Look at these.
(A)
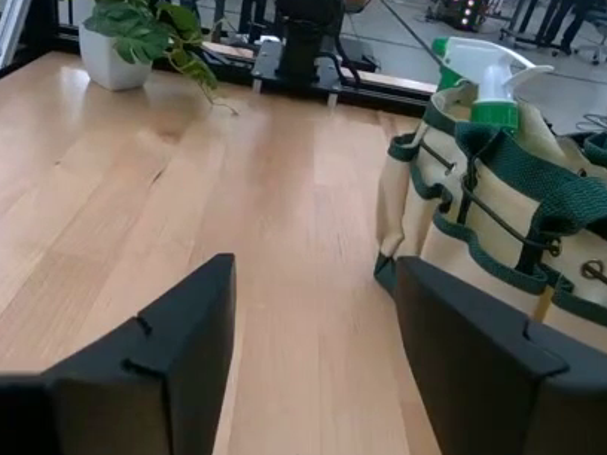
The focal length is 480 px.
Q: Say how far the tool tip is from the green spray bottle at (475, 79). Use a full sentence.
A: Right now, the green spray bottle at (475, 79) is 238 millimeters from the gripper tips.
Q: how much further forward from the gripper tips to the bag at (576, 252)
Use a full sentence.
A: The gripper's remaining advance to be level with the bag at (576, 252) is 98 millimeters.
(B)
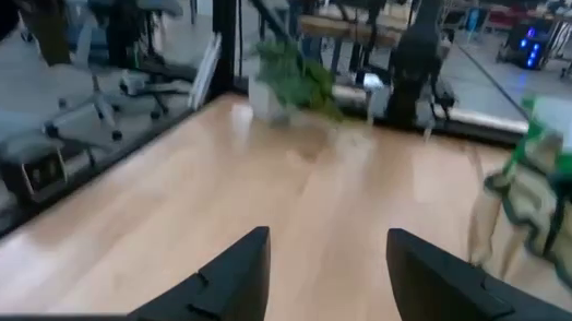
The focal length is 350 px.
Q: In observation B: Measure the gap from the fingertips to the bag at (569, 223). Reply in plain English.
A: Straight-line range from the fingertips to the bag at (569, 223): 212 millimeters.
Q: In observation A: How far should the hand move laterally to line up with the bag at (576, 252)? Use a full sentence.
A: The side offset from the fingertips to the bag at (576, 252) works out to 125 millimeters to the right.
